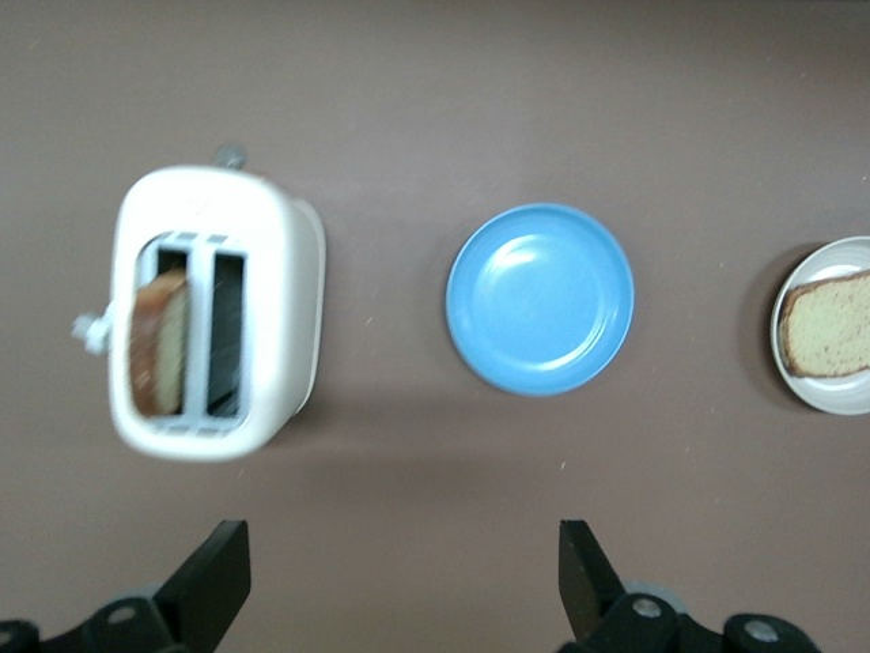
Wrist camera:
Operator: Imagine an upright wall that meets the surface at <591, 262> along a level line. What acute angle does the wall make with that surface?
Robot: About 79°.
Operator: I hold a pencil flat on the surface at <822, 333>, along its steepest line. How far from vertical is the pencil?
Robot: About 89°.
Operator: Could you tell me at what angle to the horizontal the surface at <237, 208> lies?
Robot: About 5°.
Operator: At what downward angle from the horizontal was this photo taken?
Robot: About 84°.
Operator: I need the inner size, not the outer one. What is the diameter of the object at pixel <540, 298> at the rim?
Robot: About 0.19 metres.
